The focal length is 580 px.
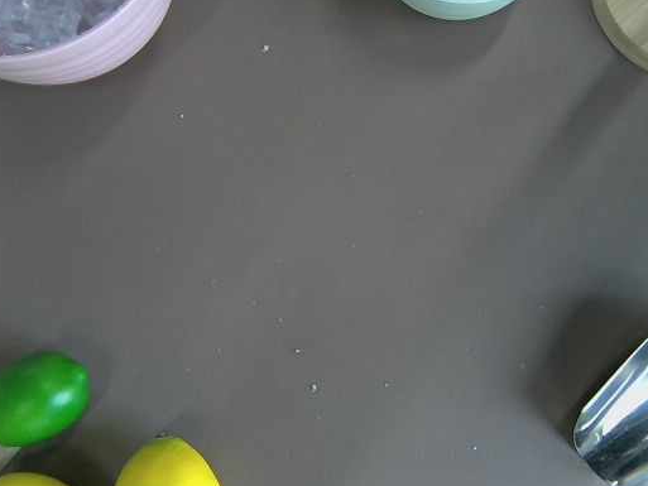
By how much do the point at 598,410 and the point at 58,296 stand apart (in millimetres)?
373

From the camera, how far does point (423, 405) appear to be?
38.9 centimetres

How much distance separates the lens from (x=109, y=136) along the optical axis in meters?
0.44

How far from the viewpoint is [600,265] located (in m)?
0.40

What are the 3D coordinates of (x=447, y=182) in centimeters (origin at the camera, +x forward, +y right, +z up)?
(42.1, 9.0, 4.4)

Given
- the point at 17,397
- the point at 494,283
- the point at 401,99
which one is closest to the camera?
the point at 17,397

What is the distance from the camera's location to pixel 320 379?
0.40 m

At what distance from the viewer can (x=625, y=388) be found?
1.187ft

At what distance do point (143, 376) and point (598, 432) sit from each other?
0.30 metres

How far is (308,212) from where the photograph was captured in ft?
1.38

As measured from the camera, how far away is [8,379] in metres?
0.37

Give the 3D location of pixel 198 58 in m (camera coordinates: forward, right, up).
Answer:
(0.453, -0.095, 0.141)

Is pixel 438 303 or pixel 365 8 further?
pixel 365 8

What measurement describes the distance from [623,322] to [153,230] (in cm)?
33.6

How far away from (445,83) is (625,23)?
14.1 cm

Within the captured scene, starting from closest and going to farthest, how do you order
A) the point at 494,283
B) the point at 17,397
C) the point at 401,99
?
the point at 17,397, the point at 494,283, the point at 401,99

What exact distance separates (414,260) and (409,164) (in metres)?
0.07

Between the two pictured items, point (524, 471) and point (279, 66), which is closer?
point (524, 471)

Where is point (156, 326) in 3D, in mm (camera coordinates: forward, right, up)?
(411, -117, -58)

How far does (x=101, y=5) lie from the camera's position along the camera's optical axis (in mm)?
414

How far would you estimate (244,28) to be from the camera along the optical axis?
45.7 cm

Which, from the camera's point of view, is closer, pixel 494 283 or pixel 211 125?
pixel 494 283

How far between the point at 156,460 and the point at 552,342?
0.27 metres
